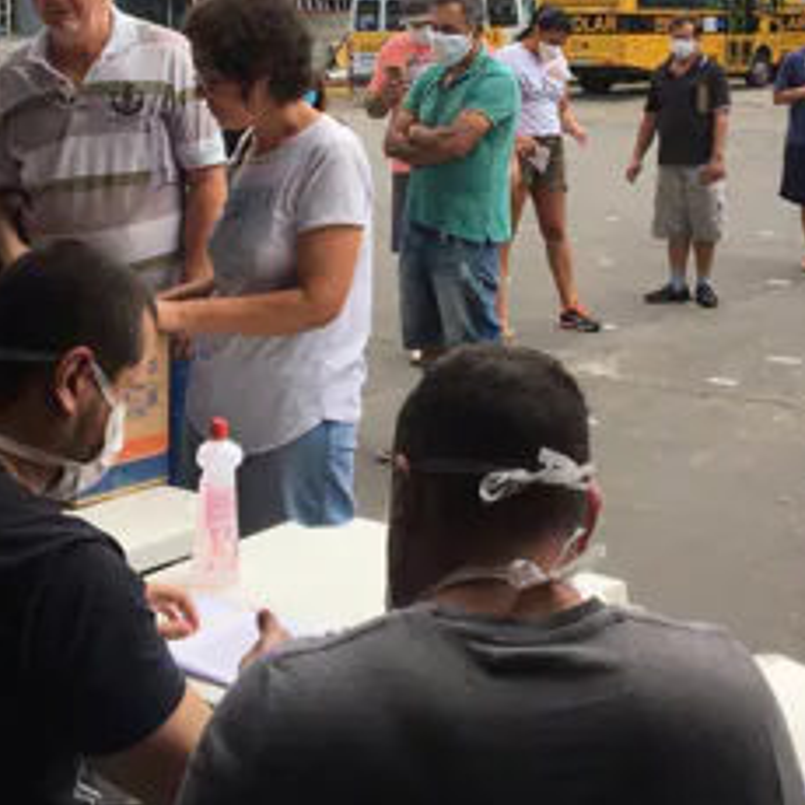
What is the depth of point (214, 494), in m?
3.236
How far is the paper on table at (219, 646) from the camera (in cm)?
295.3
